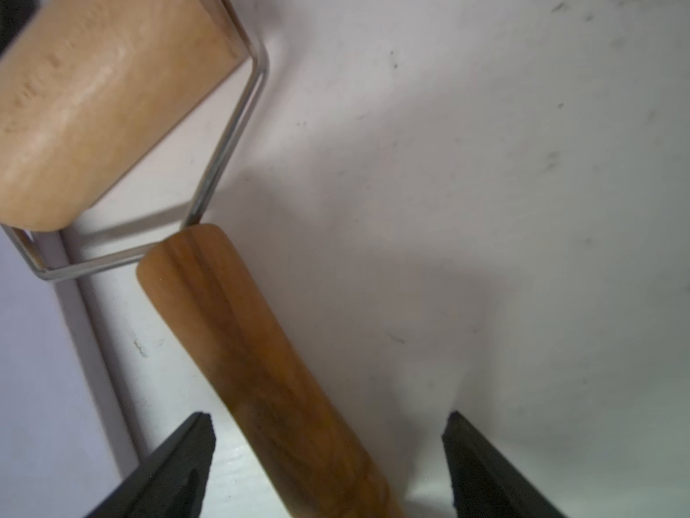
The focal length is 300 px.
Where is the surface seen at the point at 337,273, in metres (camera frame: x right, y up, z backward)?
(-0.003, -0.005, -0.104)

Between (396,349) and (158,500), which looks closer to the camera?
(158,500)

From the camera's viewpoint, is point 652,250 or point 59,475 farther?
point 59,475

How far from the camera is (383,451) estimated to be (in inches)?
4.18

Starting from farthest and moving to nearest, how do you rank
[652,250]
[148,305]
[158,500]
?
[148,305]
[652,250]
[158,500]

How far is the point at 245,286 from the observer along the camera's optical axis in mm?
91

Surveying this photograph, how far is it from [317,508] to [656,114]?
5.47 inches

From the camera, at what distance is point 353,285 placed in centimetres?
10.3

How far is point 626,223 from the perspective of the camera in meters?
0.09

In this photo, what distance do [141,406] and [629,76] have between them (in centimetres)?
19.5

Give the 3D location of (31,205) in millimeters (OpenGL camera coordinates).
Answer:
(-106, 17, -93)

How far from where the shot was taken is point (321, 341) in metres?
0.11

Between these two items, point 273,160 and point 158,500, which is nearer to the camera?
point 158,500

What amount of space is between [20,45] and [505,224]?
0.490 ft

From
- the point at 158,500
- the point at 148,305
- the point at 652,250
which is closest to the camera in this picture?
the point at 158,500

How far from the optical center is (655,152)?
0.291ft

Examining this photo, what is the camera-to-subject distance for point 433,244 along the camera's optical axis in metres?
0.10

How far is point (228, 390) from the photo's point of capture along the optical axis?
0.278 feet

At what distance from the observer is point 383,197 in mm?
99

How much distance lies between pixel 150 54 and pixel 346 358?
10.6 cm

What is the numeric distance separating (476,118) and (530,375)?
76mm

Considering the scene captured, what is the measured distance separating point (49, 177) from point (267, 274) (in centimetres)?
7.6

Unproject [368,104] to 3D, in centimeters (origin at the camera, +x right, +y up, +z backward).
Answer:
(0.7, 4.7, -9.7)
